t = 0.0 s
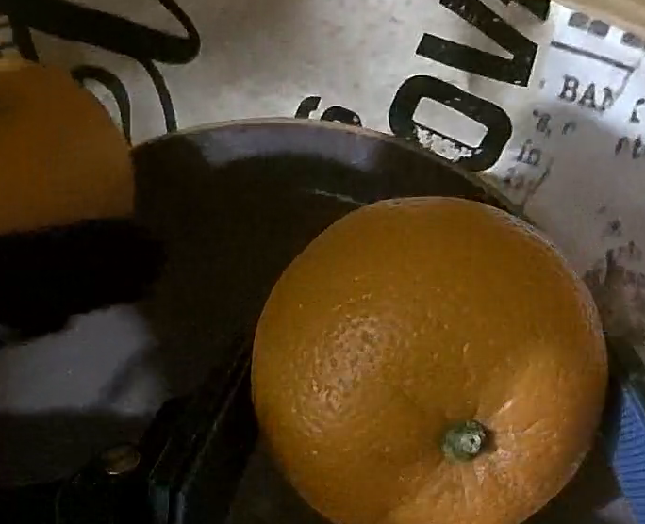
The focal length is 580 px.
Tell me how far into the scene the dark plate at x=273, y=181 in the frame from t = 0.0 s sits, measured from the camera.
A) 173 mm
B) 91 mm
A) 173 mm
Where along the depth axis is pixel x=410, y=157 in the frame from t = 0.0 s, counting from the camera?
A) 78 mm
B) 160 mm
B) 160 mm
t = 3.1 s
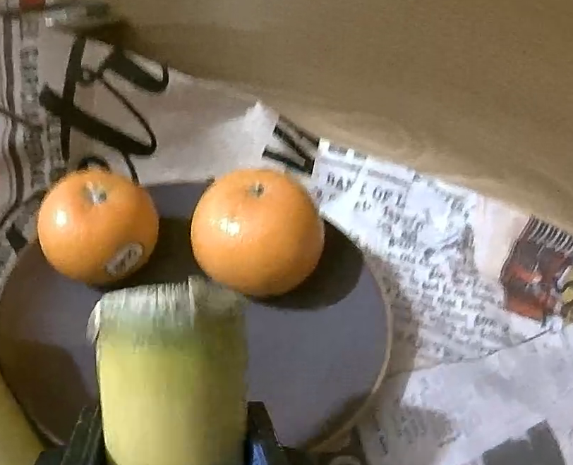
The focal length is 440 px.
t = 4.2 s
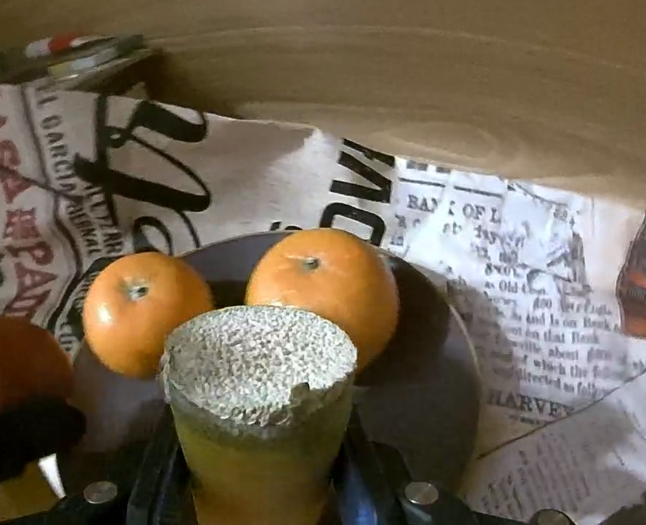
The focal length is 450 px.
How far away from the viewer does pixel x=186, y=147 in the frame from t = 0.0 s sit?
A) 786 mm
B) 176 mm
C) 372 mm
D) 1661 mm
B) 176 mm
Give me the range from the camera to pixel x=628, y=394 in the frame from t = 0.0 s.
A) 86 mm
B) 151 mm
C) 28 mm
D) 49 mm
A) 86 mm
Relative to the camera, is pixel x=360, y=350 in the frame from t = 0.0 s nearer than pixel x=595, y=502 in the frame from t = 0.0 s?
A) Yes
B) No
A) Yes
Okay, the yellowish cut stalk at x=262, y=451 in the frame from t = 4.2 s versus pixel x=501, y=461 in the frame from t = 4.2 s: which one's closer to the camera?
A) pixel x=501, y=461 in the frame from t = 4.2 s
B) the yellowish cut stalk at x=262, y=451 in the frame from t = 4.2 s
B) the yellowish cut stalk at x=262, y=451 in the frame from t = 4.2 s
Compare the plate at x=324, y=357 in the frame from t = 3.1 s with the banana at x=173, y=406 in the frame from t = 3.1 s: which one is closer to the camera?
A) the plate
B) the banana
B) the banana
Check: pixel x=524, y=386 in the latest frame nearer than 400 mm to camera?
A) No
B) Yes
B) Yes
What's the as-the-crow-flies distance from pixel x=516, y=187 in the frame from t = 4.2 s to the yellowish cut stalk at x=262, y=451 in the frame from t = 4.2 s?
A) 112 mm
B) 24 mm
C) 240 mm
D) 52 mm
C) 240 mm
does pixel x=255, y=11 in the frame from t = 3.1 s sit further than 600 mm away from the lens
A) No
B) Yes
A) No
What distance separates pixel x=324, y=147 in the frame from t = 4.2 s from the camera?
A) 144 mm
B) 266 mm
B) 266 mm
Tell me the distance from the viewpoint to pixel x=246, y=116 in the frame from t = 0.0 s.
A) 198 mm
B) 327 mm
A) 198 mm
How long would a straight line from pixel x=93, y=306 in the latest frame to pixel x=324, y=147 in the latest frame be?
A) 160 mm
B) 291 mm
A) 160 mm
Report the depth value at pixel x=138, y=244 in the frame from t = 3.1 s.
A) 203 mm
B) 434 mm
A) 203 mm
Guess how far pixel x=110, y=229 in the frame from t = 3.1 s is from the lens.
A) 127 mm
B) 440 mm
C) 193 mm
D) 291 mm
C) 193 mm
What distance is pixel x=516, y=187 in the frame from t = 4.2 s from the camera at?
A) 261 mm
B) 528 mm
A) 261 mm
